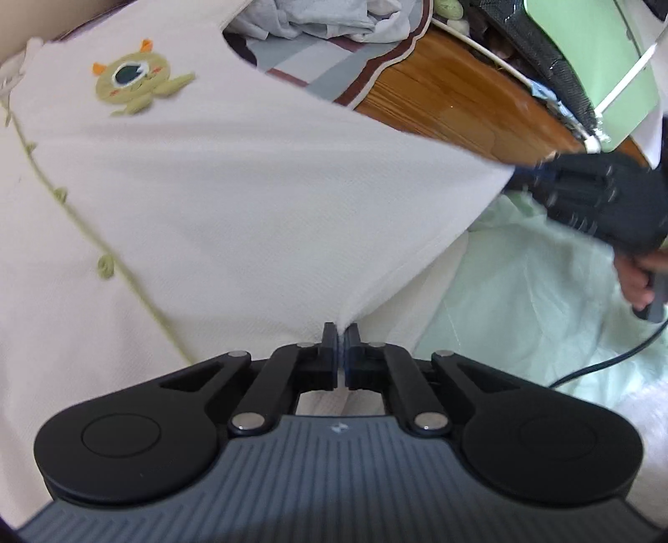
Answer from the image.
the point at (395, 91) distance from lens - 41.6 centimeters
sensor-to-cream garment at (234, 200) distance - 20.9 centimeters
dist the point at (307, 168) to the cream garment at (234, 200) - 5.7 centimeters
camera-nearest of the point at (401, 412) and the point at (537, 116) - the point at (401, 412)
